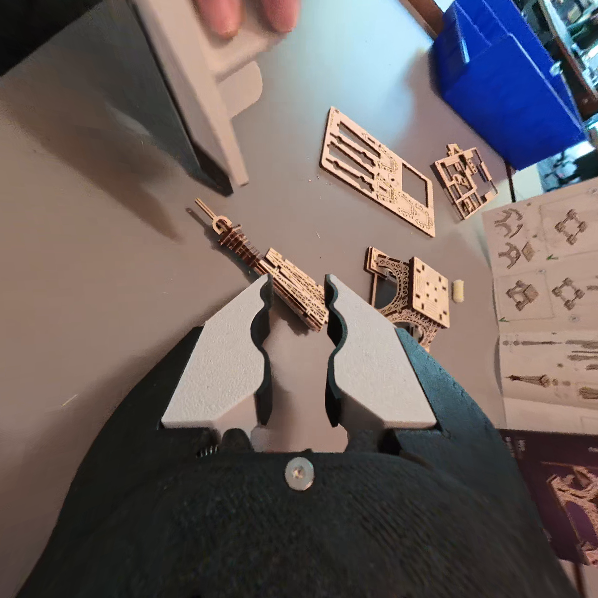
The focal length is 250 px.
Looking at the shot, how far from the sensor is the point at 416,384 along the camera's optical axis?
72mm

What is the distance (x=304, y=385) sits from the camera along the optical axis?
17.0 cm

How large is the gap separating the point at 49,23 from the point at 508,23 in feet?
2.428

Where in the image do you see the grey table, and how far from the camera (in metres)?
(97, 291), 0.128 metres

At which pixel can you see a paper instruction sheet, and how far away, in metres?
[550, 291], 0.301 metres

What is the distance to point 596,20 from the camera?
2.598 m

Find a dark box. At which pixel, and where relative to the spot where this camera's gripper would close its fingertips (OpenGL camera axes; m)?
(556, 485), offset (0.225, -0.177, -0.067)

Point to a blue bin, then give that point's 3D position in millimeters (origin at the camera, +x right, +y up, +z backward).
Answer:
(505, 81), at (329, 347, -400)

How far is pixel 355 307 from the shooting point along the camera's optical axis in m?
0.103

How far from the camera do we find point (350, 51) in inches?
12.78

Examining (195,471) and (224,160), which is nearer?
(195,471)

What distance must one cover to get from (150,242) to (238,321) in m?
0.092

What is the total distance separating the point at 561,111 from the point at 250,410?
0.676 m

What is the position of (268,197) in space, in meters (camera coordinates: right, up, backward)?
(-0.024, 0.080, -0.198)

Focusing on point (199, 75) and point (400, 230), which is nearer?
point (199, 75)

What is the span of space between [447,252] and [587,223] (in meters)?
0.155

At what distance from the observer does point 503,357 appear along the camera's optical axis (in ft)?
0.965

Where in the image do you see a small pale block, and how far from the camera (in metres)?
[457,291], 0.287 metres

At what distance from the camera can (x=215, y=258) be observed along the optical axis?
16.3cm

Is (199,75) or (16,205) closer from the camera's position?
(199,75)

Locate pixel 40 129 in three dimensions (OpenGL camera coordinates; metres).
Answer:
(-0.139, 0.091, -0.135)

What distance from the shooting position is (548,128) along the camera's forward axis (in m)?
0.454

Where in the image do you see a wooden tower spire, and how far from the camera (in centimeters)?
(246,249), 16.3 centimeters
